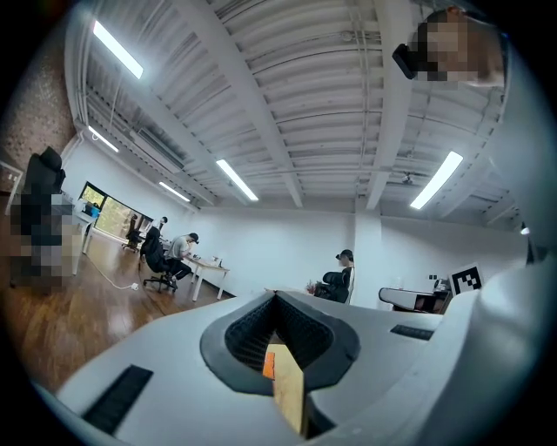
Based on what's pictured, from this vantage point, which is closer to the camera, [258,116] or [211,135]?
[258,116]

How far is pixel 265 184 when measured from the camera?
310.1 cm

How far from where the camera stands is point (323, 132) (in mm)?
1581

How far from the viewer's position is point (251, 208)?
12.178 feet

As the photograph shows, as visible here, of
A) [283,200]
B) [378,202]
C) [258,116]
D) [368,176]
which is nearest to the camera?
[258,116]

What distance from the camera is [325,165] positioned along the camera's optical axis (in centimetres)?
214.8

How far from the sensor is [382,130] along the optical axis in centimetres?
115.0

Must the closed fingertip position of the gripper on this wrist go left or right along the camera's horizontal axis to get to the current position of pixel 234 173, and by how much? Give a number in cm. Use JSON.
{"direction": "left", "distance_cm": 69.4}

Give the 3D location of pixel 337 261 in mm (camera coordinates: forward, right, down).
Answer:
(2443, 1209, 797)

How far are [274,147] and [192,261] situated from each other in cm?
250.6

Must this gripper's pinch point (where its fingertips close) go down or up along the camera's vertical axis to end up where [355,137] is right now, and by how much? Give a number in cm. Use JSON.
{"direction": "up", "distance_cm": 122.6}

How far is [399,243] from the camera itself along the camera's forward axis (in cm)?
206.0

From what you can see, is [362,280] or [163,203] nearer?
[362,280]

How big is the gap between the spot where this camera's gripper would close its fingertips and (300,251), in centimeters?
279.1

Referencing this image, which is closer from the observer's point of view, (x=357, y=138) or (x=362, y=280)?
(x=357, y=138)

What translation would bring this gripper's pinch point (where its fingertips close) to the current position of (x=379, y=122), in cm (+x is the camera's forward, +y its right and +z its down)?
(105.3, 127.0, -130.0)

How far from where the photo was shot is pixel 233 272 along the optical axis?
125.18 inches

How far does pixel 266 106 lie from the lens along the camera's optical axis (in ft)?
4.479

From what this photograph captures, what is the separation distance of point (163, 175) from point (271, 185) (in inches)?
143.45

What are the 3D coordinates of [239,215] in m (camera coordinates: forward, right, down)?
(3.795, -1.088, -0.188)

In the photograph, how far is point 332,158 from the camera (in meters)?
1.966

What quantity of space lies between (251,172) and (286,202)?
1.141 m

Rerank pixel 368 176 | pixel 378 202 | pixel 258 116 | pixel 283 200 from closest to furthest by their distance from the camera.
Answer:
1. pixel 258 116
2. pixel 368 176
3. pixel 378 202
4. pixel 283 200

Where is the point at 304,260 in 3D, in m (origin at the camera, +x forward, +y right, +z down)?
(2.695, 0.579, 0.806)

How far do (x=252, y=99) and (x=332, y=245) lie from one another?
274.9 cm

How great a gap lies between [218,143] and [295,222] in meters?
2.336

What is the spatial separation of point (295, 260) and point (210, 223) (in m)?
3.088
